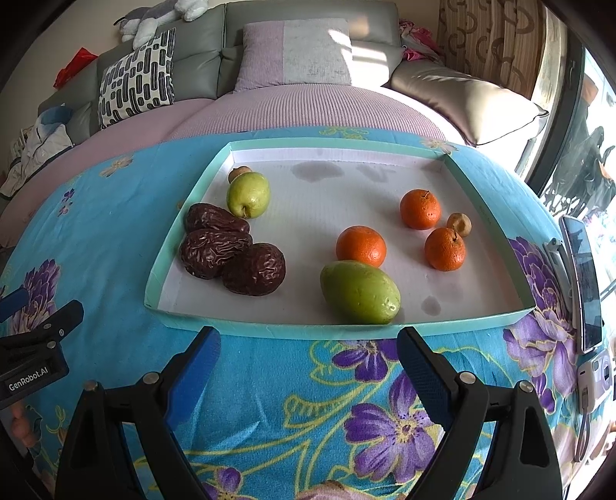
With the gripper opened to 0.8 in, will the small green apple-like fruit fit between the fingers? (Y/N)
N
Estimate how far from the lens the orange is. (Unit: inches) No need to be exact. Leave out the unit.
6
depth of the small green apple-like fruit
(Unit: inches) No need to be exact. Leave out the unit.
7
